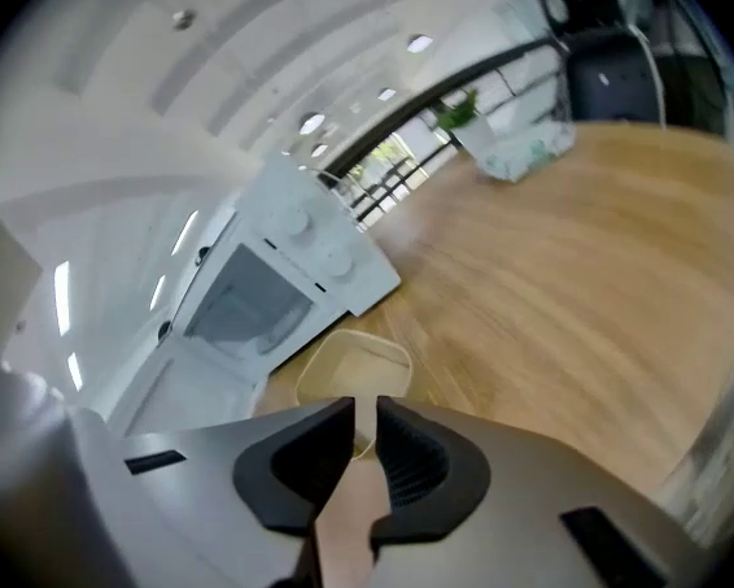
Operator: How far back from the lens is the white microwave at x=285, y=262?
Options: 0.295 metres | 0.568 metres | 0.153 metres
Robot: 0.295 metres
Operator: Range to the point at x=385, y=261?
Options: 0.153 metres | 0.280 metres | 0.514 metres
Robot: 0.280 metres
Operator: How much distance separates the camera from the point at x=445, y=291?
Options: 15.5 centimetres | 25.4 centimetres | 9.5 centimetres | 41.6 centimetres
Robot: 25.4 centimetres
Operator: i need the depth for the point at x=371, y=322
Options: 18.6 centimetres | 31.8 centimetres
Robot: 31.8 centimetres
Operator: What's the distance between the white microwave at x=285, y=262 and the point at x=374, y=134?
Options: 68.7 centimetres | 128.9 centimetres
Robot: 68.7 centimetres
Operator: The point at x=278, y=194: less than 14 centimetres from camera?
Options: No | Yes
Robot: No
